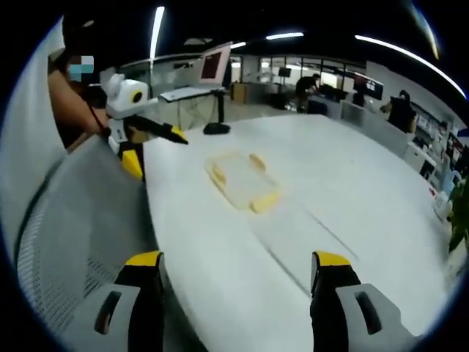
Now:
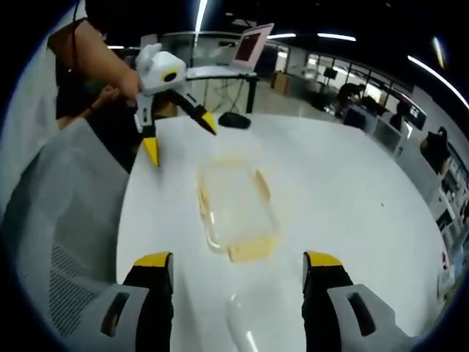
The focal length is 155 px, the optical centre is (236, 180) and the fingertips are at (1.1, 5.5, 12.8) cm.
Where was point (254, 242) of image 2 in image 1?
[265, 197]
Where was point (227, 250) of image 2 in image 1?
[249, 205]
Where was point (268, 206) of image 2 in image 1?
[266, 174]
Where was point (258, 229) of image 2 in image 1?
[264, 189]
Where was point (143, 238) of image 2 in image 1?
[179, 216]
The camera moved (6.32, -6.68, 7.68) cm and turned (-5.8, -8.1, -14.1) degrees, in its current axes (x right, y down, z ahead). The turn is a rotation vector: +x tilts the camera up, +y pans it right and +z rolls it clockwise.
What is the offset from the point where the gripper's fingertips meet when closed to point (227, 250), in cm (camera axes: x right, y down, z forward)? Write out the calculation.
In image 1: (249, 205)
Lens distortion: too large to triangulate
Depth: about 19.5 cm
Right of the camera: about -1.2 cm
Down from the camera: about 9.5 cm
From the fingertips = (right, down, depth) - fingertips = (-1.2, 9.5, 19.5) - (1.1, 5.5, 12.8) = (-2.3, 4.0, 6.7) cm
Between the fingers? no
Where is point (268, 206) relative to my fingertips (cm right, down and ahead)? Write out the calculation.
In image 1: (266, 174)
Lens distortion: small
Without the rotation = (266, 174) rotated by (5.8, 8.1, 14.1) degrees = (292, 168)
Parallax in y = 168 - 206 = -38 px
Pixels from centre = 168 - 180 = -12 px
Depth = (focal length * move down - pixels from centre * move ahead) / parallax = (155 * (-6.68) - (-12) * 7.68) / (-38) = (-1035.4 - (-92.16)) / (-38) = -943.24 / (-38) = 24.8 cm
Right of the camera: about 5.3 cm
Down from the camera: about 4.3 cm
From the fingertips = (right, down, depth) - fingertips = (5.3, 4.3, 24.8) - (1.1, 5.5, 12.8) = (4.2, -1.2, 12.0) cm
Between the fingers? no
